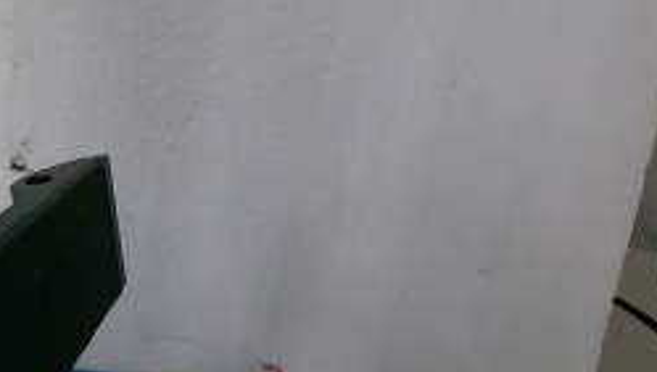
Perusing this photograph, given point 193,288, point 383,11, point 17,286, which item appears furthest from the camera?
point 193,288

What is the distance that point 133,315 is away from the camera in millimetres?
244

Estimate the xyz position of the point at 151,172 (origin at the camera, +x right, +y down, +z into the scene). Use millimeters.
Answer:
(-71, -5, 231)

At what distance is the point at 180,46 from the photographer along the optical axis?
0.22 metres

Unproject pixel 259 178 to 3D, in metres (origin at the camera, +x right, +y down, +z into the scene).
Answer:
(-0.028, -0.003, 0.233)

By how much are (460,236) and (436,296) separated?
0.03 meters

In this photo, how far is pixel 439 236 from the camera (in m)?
0.24

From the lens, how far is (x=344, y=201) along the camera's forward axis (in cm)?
23.7

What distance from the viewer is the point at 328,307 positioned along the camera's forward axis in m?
0.25

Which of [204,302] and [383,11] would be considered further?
[204,302]

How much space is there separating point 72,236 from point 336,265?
16.6cm

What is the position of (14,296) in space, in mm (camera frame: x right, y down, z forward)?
(-38, 13, 70)

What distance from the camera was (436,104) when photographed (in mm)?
229

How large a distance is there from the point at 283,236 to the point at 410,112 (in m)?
0.07

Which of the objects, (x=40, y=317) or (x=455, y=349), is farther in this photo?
(x=455, y=349)

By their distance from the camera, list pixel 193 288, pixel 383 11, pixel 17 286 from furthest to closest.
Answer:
pixel 193 288 → pixel 383 11 → pixel 17 286

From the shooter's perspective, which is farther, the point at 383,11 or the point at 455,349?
the point at 455,349

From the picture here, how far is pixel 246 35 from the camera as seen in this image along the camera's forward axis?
0.22 metres

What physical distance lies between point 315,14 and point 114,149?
0.10 m

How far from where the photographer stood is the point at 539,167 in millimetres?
237

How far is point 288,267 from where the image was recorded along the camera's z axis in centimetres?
24.2

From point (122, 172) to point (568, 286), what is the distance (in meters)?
0.20

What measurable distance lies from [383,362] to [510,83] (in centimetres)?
13.1
